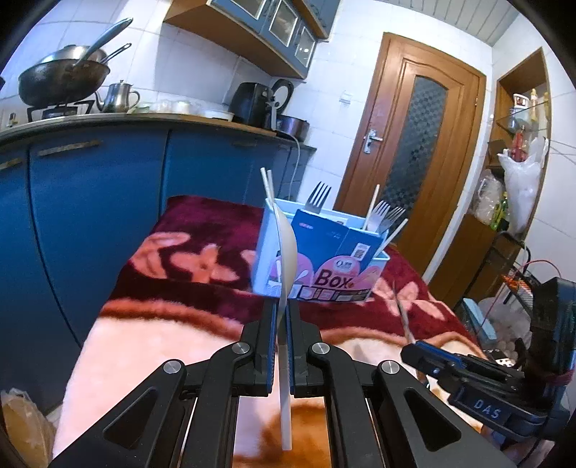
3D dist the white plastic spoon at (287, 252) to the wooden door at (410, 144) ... 1.57 metres
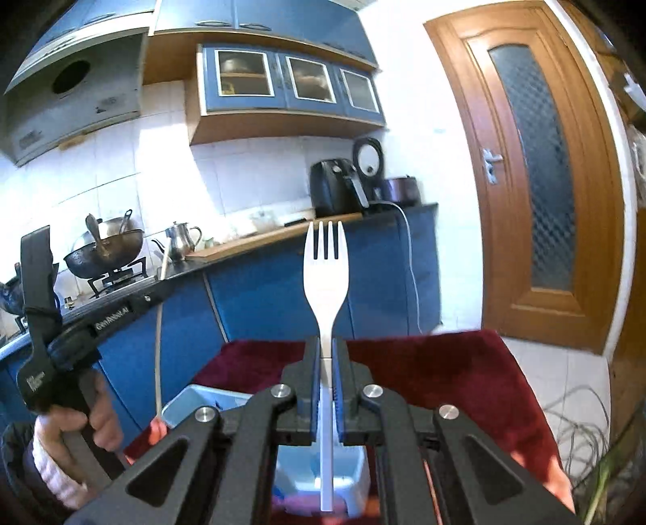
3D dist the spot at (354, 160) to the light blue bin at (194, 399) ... 1.35 metres
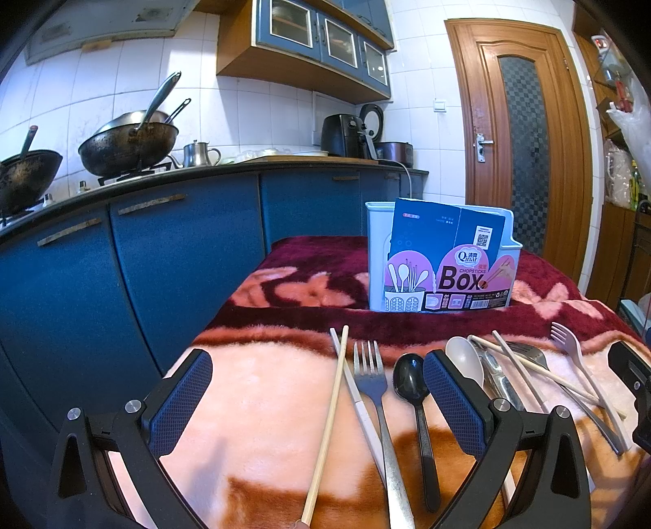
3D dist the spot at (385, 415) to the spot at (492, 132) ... 1.59 metres
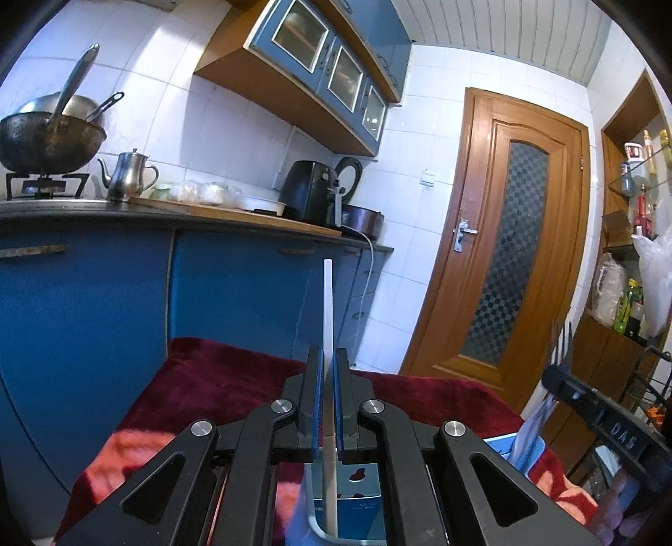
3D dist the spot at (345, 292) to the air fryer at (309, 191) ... 0.46 metres
